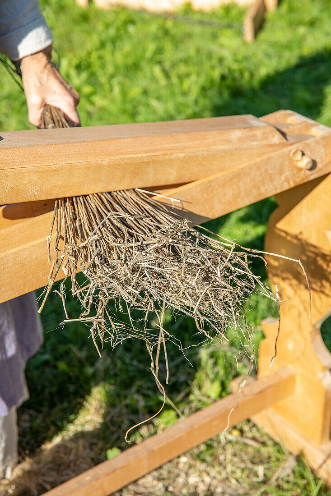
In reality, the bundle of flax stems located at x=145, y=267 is 21.3 centimetres wide.
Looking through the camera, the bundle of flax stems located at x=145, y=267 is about 93.2 centimetres away.
